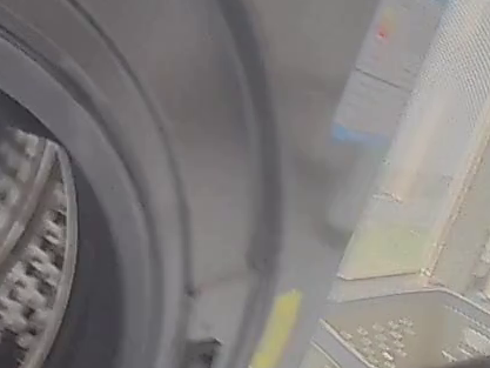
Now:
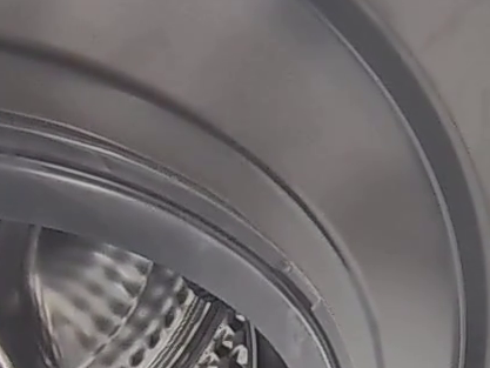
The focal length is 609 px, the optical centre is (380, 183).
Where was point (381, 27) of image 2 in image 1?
out of view
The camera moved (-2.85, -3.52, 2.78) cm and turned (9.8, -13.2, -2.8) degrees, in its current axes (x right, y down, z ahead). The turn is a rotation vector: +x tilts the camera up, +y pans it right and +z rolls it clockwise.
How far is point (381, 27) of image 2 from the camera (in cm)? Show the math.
Same point in image 1: out of view, so can't triangulate
Depth by eye: about 17.4 cm
